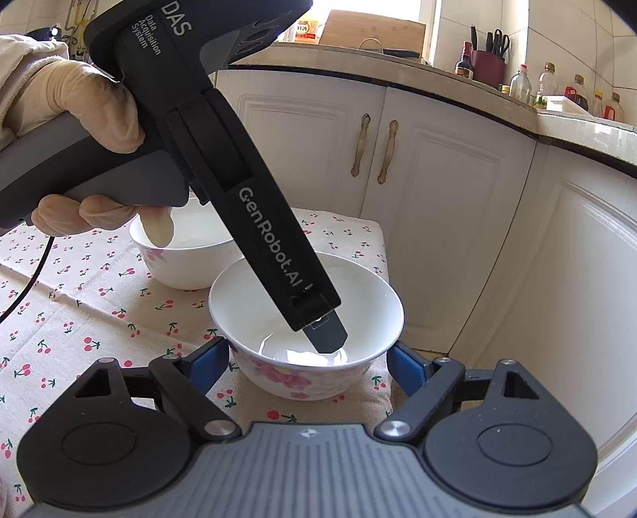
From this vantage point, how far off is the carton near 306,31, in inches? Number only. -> 32.0
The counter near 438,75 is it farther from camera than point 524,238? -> no
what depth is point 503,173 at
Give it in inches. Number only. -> 20.9
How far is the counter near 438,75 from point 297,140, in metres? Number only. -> 0.325
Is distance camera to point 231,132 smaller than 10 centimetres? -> yes
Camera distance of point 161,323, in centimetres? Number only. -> 19.9
